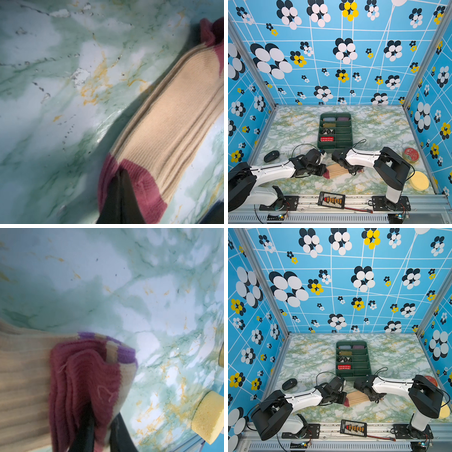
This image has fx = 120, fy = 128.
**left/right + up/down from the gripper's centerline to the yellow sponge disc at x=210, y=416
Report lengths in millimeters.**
right by 225, then down by 163

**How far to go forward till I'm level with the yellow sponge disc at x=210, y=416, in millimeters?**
95

